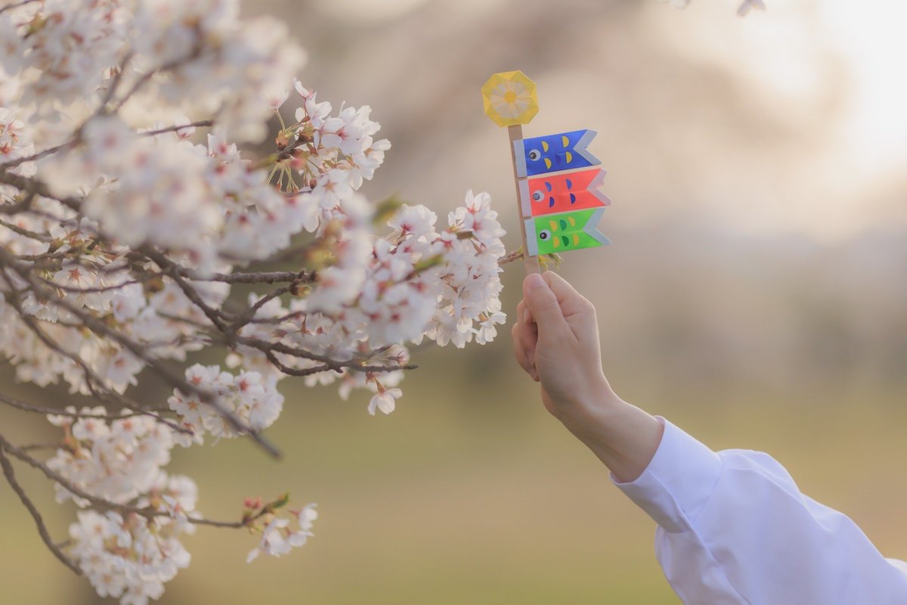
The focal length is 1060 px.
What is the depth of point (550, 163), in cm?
89.1
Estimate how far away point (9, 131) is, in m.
0.850
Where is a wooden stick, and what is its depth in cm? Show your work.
Position in the image: (527, 259)
Edges: (511, 126), (529, 273)
Span in the image = √((529 - 511)² + (273 - 126)²) = 148 px
Actual span ≈ 12.4 cm
Depth = focal length · actual span / span in the image = 1060 · 12.4 / 148 = 88.8 cm
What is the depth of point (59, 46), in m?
0.650
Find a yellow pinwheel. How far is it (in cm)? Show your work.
Position in the image: (509, 99)
Edges: (488, 79), (533, 117)
Span in the image = √((533 - 488)² + (117 - 79)²) = 59 px
Actual span ≈ 5.0 cm
Depth = focal length · actual span / span in the image = 1060 · 5.0 / 59 = 89.8 cm
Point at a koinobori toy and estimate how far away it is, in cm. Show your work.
Position in the image: (547, 174)
Edges: (505, 72), (577, 249)
Span in the image = √((577 - 505)² + (249 - 72)²) = 191 px
Actual span ≈ 15.9 cm
Depth = focal length · actual span / span in the image = 1060 · 15.9 / 191 = 88.2 cm
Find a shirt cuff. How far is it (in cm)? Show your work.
Position in the image: (675, 480)
Edges: (654, 522), (694, 439)
Span in the image = √((694 - 654)² + (522 - 439)²) = 92 px
Actual span ≈ 7.3 cm
Depth = focal length · actual span / span in the image = 1060 · 7.3 / 92 = 84.1 cm
